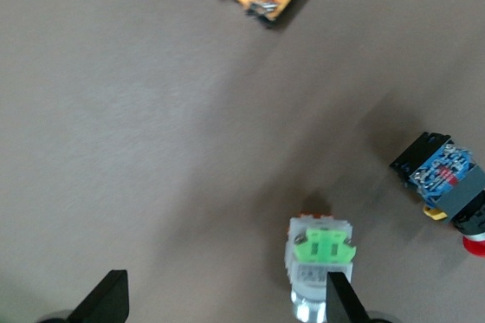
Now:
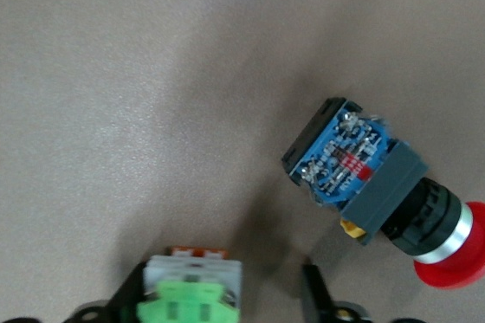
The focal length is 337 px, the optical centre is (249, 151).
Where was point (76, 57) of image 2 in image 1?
[275, 84]
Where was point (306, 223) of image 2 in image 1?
[398, 209]
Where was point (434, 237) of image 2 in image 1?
out of view
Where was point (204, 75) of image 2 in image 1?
[353, 107]
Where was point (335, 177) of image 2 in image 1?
[435, 181]
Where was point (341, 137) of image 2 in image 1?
[444, 158]
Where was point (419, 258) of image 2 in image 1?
[471, 237]
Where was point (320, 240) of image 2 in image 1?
[405, 221]
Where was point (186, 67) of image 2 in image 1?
[343, 100]
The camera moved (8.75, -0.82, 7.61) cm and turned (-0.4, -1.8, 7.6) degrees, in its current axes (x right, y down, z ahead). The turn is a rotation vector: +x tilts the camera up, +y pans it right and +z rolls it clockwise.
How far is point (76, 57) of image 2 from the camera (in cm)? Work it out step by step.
In image 1: (275, 84)
Lens distortion: small
Without the rotation = (275, 84) rotated by (0.4, 1.8, -7.6) degrees = (276, 78)
Disparity in x = 276 - 76 = 200 px
Pixels from centre = 276 - 249 = 27 px
Depth = (focal length * move right - pixels from centre * move ahead) / disparity = (337 * 8.75 - 27 * 7.61) / 200 = (2948.75 - 205.47) / 200 = 2743.28 / 200 = 13.7 cm
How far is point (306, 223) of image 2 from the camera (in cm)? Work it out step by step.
In image 1: (398, 209)
Lens distortion: small
Without the rotation = (398, 209) rotated by (0.4, 1.8, -7.6) degrees = (417, 186)
Disparity in x = 417 - 306 = 111 px
Pixels from centre = 417 - 249 = 168 px
Depth = (focal length * move right - pixels from centre * move ahead) / disparity = (337 * 8.75 - 168 * 7.61) / 111 = (2948.75 - 1278.48) / 111 = 1670.27 / 111 = 15.0 cm
